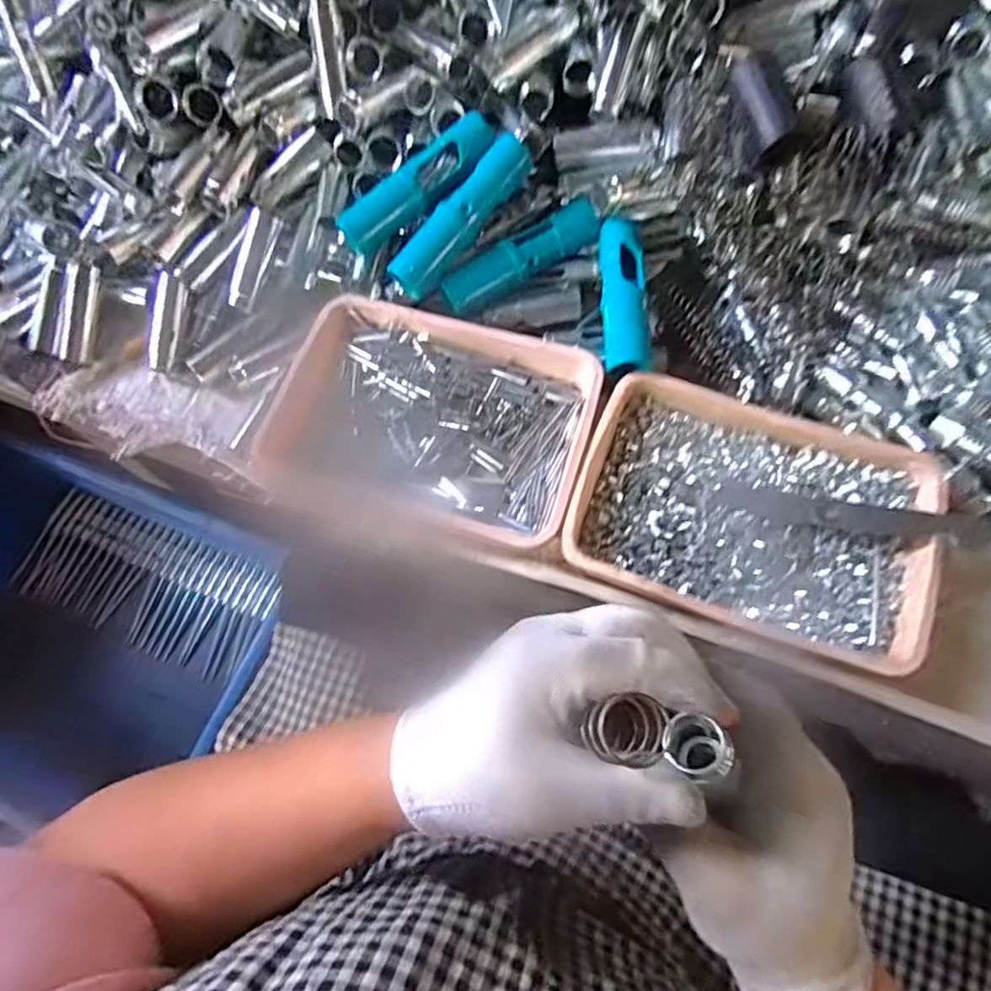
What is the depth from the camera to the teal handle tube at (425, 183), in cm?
42.9
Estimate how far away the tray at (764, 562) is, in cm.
37.9
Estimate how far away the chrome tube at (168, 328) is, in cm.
45.6
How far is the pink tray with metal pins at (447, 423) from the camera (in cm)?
41.8
